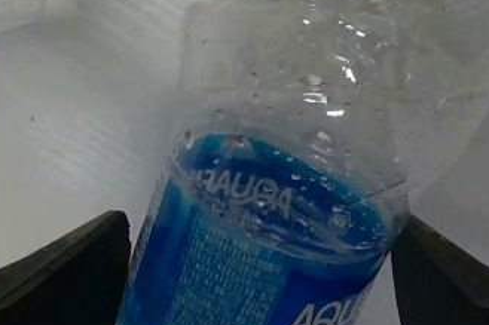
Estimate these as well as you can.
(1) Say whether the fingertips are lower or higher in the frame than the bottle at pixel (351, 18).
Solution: lower
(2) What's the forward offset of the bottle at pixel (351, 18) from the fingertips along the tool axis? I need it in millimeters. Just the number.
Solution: 33
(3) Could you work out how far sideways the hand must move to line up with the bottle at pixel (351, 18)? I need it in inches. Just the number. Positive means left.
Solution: -0.9
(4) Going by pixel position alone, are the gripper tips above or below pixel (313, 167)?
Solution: below
